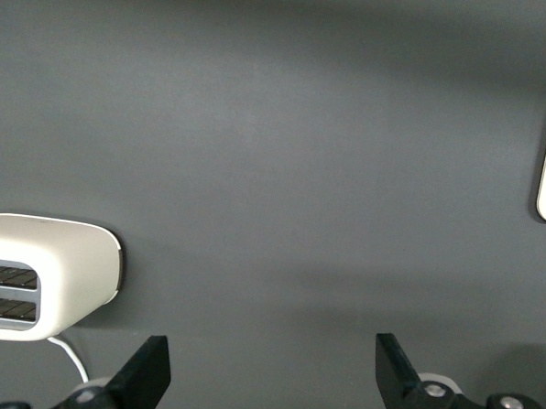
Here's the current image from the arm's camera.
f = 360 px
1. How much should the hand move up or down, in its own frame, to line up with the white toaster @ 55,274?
down: 0.024 m
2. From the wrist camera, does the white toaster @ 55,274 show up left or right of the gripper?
left
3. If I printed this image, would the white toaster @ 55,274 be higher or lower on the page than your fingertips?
higher
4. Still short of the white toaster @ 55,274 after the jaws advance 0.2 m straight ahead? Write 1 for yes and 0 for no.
1
